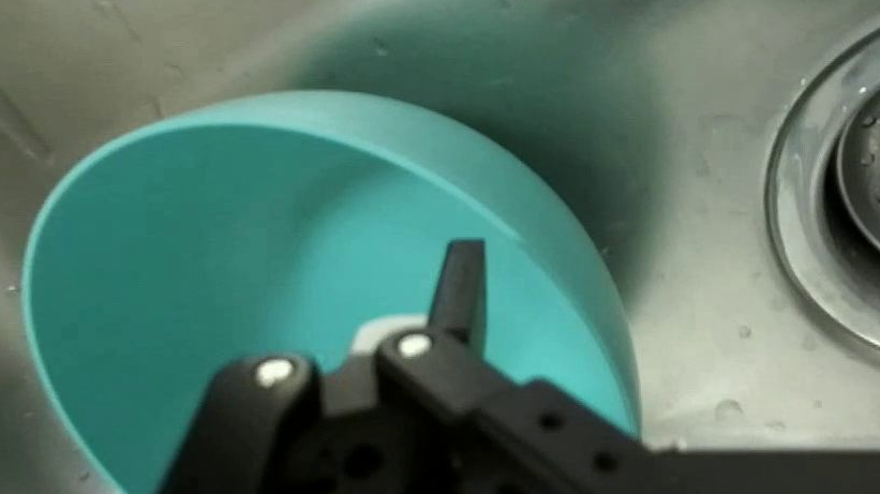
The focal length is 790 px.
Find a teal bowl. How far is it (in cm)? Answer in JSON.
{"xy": [253, 223], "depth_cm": 25.1}
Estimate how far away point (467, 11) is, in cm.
22.1
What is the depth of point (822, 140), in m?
0.219
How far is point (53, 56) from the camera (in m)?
0.256
